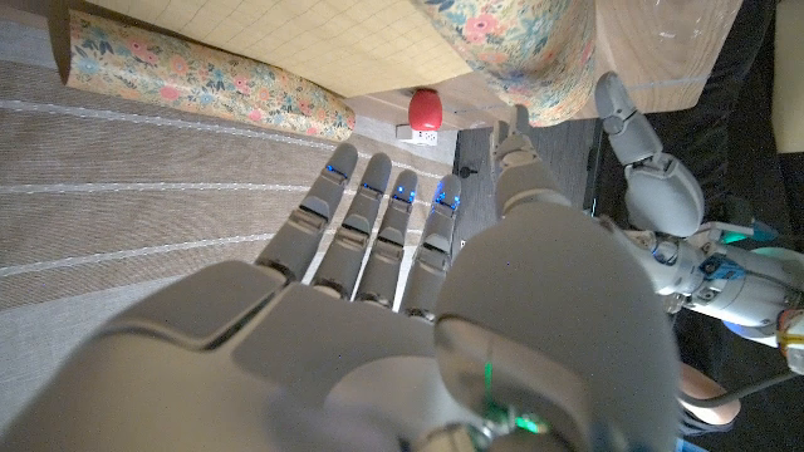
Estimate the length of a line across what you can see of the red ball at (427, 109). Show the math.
Real size ≈ 6.8 cm
Endpoints: (408, 109), (441, 109)
Size in the image = 441 - 408 = 33 px
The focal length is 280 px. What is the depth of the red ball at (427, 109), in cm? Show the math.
Distance from the camera = focal length · real size / size in the image = 280 · 6.8 / 33 = 57.7 cm
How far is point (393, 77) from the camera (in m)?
0.50
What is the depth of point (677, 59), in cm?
38.9
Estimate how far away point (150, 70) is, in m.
0.40
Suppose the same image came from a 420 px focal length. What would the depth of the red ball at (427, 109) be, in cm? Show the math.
Distance from the camera = focal length · real size / size in the image = 420 · 6.8 / 33 = 86.5 cm
